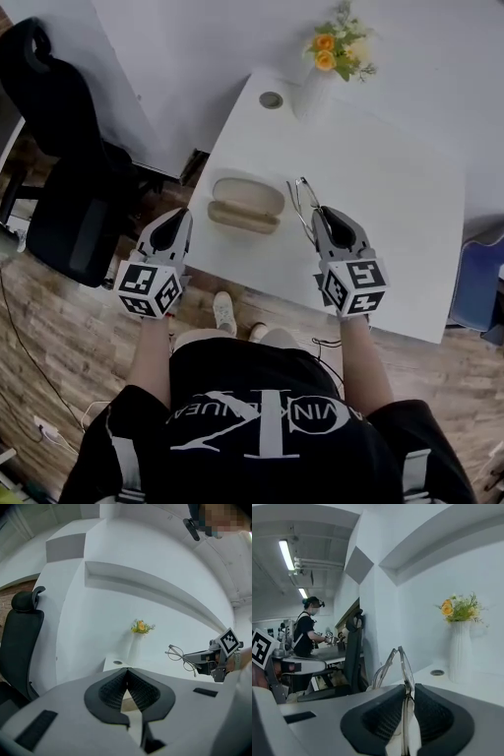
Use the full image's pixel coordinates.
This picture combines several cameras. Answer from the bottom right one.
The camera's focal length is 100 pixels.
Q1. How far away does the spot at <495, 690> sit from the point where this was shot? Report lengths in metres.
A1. The camera is 0.165 m from the spot at <495, 690>.

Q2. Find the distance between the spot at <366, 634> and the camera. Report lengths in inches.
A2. Estimated at 36.6 in.

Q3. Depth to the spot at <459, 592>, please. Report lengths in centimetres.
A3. Depth: 36.3 cm.

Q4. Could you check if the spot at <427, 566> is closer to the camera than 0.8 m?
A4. Yes

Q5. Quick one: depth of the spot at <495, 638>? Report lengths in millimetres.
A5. The camera is 231 mm from the spot at <495, 638>.

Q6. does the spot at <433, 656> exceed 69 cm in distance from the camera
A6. No

